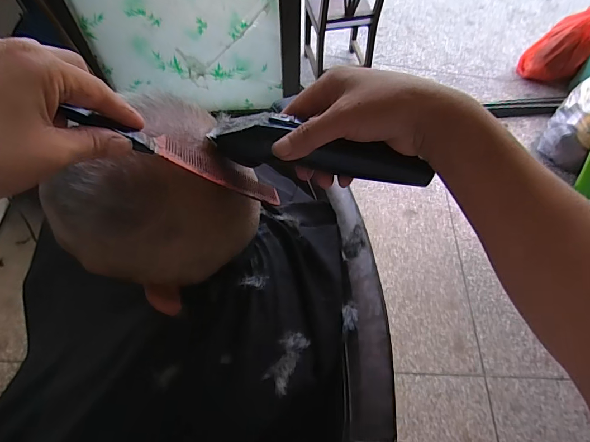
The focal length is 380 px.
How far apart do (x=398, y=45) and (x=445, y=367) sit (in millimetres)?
1666

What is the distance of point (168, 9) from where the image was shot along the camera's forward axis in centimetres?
132.9

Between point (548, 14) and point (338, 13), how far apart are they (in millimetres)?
1465

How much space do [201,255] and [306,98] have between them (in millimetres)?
153

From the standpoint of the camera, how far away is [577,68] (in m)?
1.835

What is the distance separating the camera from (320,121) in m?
0.262

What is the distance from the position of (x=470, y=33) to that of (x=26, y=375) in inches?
99.05

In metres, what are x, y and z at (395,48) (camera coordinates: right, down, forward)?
(0.550, -0.943, 2.080)

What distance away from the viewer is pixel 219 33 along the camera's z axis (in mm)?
1418

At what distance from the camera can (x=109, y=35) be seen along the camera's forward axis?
137.9 cm

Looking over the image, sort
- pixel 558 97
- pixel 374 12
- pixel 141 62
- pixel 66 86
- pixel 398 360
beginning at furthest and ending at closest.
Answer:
1. pixel 558 97
2. pixel 374 12
3. pixel 141 62
4. pixel 398 360
5. pixel 66 86

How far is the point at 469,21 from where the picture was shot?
225.3cm

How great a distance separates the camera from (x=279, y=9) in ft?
4.443

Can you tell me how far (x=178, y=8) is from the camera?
1.330 metres

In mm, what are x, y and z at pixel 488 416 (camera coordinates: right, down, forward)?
(610, 619, 1207)

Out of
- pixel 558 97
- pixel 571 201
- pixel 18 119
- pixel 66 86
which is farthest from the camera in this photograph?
pixel 558 97

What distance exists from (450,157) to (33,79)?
23.3 centimetres

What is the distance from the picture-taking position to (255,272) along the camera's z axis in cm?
41.6

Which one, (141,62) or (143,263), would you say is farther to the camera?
(141,62)

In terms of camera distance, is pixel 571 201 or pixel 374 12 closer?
pixel 571 201

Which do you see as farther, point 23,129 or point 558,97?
point 558,97

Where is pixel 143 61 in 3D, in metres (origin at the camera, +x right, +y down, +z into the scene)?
(-0.592, -0.627, 1.495)

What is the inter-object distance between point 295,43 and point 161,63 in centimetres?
53.5
